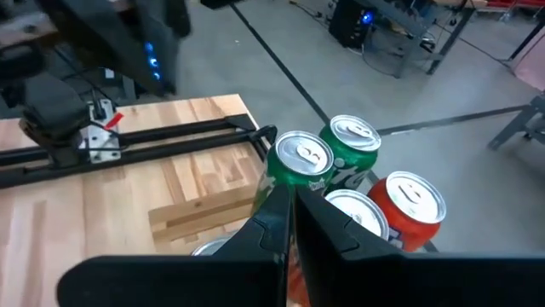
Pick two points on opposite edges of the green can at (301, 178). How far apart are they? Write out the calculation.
Actual size ≈ 5.7 cm
Opposite edges: (265, 168), (326, 186)
Size in pixels = √((326 - 265)² + (186 - 168)²) = 64 px
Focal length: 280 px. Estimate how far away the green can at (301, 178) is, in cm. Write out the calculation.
Depth = focal length × actual size / size in pixels = 280 × 5.7 / 64 = 24.9 cm
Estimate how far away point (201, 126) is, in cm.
64.9
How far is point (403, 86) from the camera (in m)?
2.829
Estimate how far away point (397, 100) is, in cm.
261.4
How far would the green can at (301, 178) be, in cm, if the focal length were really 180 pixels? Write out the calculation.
Depth = focal length × actual size / size in pixels = 180 × 5.7 / 64 = 16.0 cm
